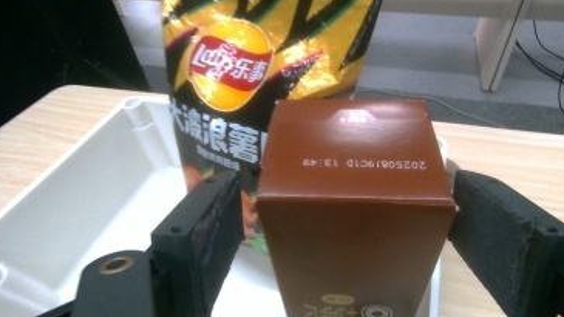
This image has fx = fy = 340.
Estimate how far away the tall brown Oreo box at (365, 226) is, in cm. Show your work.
Physical size ≈ 4.2 cm
Opposite edges: (263, 226), (448, 226)
Size in pixels = 448 − 263 = 185 px
Depth = focal length × physical size ÷ size in pixels = 340 × 4.2 ÷ 185 = 7.7 cm
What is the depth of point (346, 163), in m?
0.080
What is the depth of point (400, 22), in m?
2.075
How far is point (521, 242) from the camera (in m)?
0.072
